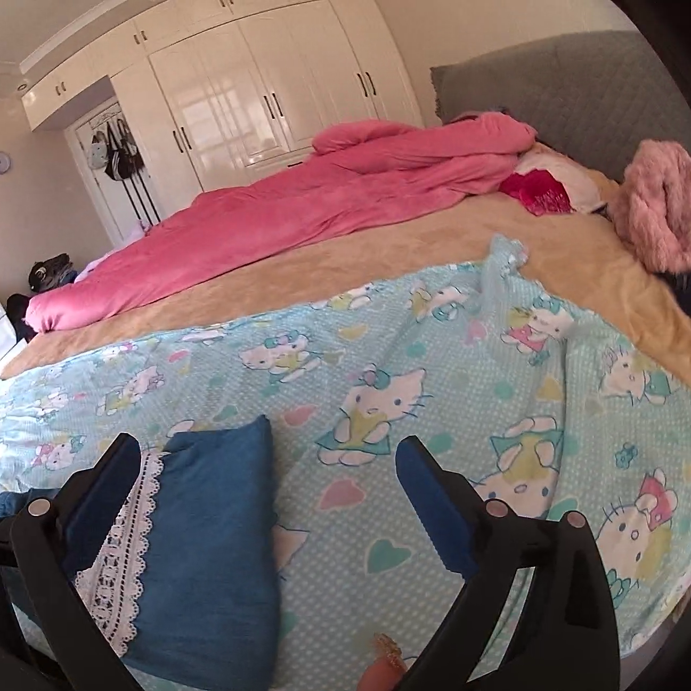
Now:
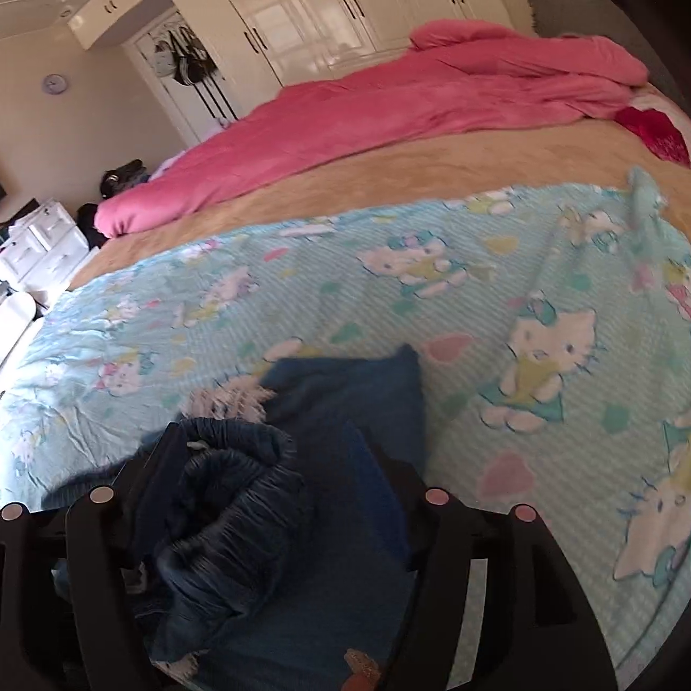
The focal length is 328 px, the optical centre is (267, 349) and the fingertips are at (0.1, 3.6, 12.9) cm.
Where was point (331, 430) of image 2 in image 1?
[205, 476]
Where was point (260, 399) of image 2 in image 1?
[160, 456]
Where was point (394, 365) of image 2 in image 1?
[251, 428]
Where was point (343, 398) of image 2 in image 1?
[216, 454]
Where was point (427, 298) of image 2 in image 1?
[288, 383]
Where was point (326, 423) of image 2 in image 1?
[203, 472]
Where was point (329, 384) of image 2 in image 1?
[208, 446]
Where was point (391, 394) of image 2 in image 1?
[247, 447]
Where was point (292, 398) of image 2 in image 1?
[181, 456]
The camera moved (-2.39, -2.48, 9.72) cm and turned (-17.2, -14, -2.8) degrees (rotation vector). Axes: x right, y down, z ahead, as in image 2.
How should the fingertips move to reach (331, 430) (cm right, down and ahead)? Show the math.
Same point in image 1: (205, 476)
Lens distortion: too large to triangulate
Depth ≈ 18.7 cm
Right of the camera ≈ 3.7 cm
Down from the camera ≈ 4.8 cm
From the fingertips = (right, down, depth) - fingertips = (3.7, 4.8, 18.7) - (0.1, 3.6, 12.9) = (3.6, 1.2, 5.8) cm
If I closed now, would that point be between the fingertips? no
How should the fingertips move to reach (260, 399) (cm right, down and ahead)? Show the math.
Same point in image 1: (160, 456)
Lens distortion: too large to triangulate
Depth ≈ 22.0 cm
Right of the camera = (x - centre x) · depth / focal length = (260 - 267) · 22.0 / 328 = -0.5 cm
Down from the camera = (y - centre y) · depth / focal length = (399 - 349) · 22.0 / 328 = 3.4 cm
From the fingertips = (right, down, depth) - fingertips = (-0.5, 3.4, 22.0) - (0.1, 3.6, 12.9) = (-0.6, -0.2, 9.1) cm
If I closed now, would that point be between the fingertips? no
